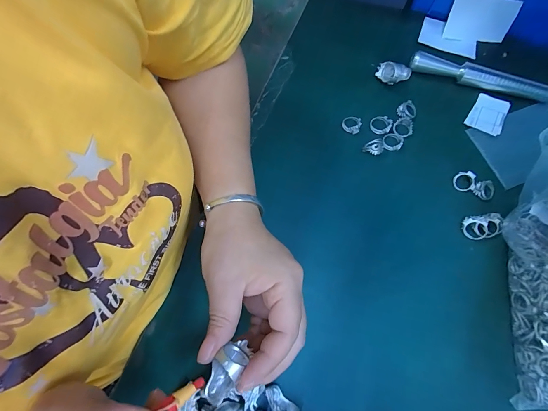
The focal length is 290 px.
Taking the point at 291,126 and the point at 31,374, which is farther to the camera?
the point at 291,126

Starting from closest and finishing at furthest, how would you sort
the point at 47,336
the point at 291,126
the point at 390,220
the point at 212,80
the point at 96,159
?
1. the point at 96,159
2. the point at 47,336
3. the point at 212,80
4. the point at 390,220
5. the point at 291,126

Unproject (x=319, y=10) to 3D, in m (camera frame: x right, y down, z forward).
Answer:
(0.062, -0.266, 0.402)

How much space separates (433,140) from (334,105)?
12.2 centimetres

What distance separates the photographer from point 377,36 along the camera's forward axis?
0.388 metres

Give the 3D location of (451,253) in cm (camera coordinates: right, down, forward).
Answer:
(18.2, 4.9, 30.2)

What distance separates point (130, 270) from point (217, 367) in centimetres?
8.9

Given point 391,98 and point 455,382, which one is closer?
point 455,382

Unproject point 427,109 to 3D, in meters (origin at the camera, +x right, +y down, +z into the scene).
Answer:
(0.185, -0.115, 0.355)

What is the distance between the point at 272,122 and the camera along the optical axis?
35.2cm

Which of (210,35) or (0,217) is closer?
(0,217)

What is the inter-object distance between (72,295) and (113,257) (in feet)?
0.098

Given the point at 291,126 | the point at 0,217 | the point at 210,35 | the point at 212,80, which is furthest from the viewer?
the point at 291,126

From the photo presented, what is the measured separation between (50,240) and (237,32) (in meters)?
0.194

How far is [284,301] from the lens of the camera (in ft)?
0.623

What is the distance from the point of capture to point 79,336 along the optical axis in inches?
7.29

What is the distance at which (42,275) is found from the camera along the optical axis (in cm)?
15.5

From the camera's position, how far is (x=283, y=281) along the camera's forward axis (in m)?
0.195

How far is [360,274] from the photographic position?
0.303 metres

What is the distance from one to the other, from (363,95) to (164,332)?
34.4 centimetres

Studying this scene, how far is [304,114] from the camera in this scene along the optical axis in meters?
0.356

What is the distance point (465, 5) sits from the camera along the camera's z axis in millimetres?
359

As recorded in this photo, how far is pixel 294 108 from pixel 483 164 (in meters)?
0.221
